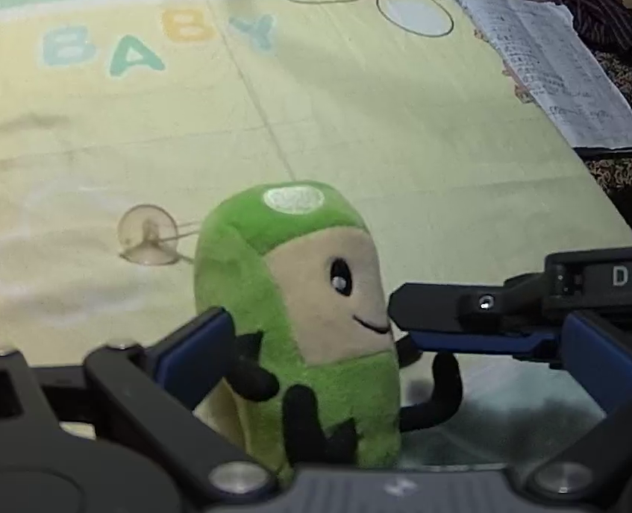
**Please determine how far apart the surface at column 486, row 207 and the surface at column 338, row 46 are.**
Roughly 0.155 m

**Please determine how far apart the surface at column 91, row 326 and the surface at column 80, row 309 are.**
Roughly 0.010 m

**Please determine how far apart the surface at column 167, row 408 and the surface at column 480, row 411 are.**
Roughly 0.204 m

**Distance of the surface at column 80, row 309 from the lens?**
Roughly 0.236 m

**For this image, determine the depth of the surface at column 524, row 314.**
Roughly 0.161 m

